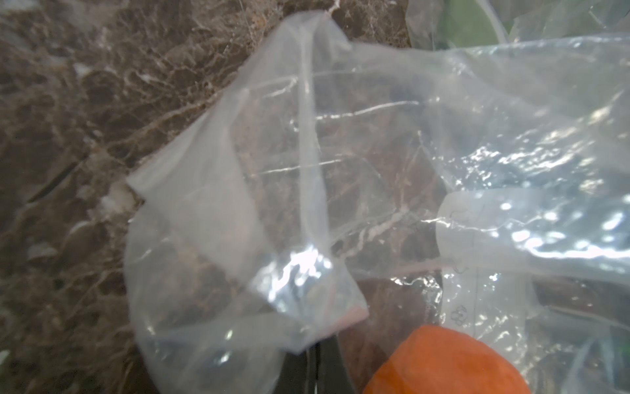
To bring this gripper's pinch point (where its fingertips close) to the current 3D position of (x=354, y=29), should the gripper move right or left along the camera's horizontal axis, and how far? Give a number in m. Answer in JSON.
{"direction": "right", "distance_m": 0.029}

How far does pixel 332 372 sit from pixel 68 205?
0.341 feet

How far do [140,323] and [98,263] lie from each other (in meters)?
0.025

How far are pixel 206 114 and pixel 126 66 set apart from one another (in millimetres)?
35

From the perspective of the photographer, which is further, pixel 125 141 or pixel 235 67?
pixel 235 67

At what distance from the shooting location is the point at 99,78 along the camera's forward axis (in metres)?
0.090

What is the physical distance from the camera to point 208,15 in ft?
0.374

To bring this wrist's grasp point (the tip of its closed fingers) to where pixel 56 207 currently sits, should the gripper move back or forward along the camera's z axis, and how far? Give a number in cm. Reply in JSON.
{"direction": "back", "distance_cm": 1.8}

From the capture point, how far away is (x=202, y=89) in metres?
0.105

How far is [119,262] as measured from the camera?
0.264 feet

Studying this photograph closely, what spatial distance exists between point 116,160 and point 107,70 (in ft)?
0.122

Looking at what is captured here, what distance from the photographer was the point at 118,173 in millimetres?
86

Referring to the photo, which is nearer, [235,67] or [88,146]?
[88,146]

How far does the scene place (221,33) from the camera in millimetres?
115

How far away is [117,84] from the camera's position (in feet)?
0.301

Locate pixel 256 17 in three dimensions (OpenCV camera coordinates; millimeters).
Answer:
(-32, -94, 125)

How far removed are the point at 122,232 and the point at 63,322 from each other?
0.030m

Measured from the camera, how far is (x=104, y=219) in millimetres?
81

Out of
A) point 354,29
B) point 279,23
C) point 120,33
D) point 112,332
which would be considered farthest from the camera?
point 354,29

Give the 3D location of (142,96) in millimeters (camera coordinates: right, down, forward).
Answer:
(-73, -40, 94)

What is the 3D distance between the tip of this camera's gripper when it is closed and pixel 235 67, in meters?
0.121

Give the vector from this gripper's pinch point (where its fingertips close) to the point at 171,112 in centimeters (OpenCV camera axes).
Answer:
(-6.3, -8.5, 0.2)

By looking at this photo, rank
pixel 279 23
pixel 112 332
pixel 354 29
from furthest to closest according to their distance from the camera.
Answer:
pixel 354 29, pixel 279 23, pixel 112 332

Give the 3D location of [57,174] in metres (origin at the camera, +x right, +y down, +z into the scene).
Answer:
(-0.091, -0.007, 0.079)

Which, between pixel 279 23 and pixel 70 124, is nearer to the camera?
pixel 70 124

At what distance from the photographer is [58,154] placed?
0.080m
